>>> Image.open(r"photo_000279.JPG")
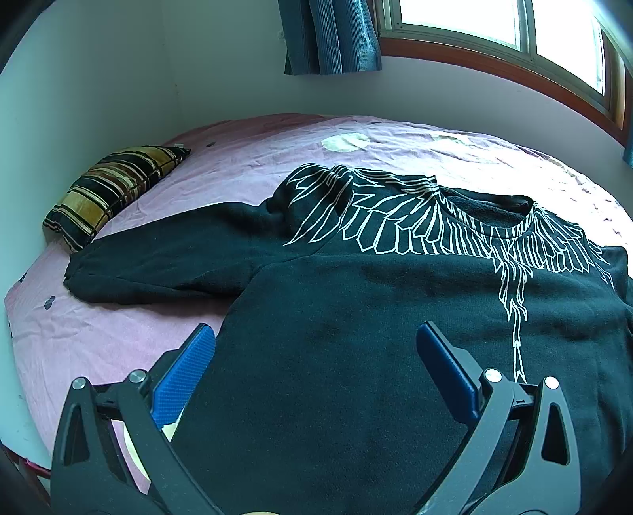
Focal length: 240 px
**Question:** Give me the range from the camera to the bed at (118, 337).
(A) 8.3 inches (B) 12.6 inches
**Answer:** A

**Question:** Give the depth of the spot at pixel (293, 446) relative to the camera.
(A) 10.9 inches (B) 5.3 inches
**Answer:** B

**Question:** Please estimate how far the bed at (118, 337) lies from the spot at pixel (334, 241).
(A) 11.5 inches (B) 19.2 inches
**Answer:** A

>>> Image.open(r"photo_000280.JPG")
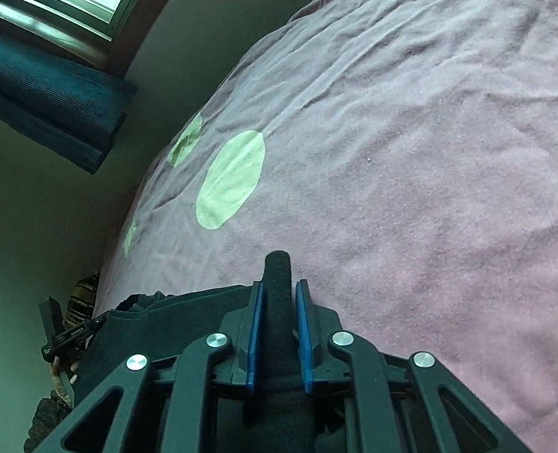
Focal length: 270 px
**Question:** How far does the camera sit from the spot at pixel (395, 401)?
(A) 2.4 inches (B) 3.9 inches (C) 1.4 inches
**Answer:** A

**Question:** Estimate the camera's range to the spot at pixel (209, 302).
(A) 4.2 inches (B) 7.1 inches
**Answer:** B

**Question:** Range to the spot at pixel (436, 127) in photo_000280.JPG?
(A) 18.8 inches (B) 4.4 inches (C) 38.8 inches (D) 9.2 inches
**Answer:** B

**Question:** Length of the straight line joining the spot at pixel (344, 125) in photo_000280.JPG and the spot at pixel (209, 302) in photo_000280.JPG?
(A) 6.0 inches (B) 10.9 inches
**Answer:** A

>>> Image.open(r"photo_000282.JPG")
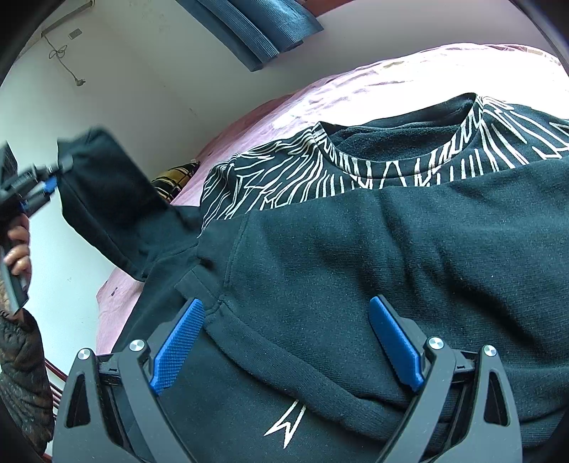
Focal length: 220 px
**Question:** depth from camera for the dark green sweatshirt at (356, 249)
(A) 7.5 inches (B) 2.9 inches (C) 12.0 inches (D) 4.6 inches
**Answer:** D

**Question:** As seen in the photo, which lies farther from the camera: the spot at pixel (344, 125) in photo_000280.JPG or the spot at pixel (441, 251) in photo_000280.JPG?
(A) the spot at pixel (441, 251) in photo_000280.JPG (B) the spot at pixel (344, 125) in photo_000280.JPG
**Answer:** B

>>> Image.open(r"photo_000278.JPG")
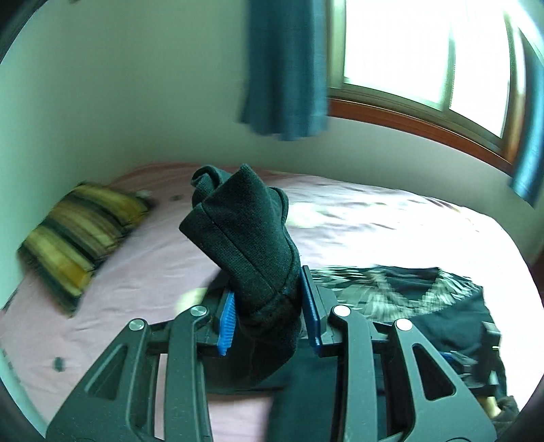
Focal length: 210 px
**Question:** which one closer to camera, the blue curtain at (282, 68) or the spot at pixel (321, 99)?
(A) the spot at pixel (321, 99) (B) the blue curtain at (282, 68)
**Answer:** B

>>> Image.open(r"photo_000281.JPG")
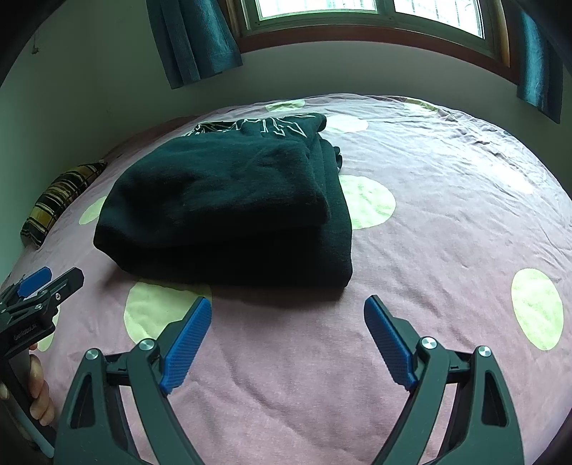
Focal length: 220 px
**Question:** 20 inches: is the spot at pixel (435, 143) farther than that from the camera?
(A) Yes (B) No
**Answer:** B

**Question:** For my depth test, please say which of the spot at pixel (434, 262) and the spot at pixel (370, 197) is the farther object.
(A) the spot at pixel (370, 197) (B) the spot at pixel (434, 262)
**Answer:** A

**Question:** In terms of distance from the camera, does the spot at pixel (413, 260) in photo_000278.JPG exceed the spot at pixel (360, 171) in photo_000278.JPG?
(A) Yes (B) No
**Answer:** B

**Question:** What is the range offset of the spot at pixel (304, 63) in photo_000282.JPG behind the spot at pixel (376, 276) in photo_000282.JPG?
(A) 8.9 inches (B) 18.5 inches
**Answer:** B

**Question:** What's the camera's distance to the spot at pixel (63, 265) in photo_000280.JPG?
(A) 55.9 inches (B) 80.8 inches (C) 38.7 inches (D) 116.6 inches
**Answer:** C

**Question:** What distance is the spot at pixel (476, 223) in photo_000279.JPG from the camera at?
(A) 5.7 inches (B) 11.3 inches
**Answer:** B

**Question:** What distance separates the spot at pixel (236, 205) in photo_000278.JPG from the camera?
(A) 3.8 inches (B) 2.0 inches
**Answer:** A

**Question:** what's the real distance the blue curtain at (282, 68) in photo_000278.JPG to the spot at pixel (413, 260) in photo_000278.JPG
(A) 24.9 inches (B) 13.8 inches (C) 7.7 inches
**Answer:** A

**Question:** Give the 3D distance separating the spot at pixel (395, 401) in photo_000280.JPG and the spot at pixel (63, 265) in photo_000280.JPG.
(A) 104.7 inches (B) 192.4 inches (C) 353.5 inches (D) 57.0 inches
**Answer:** D

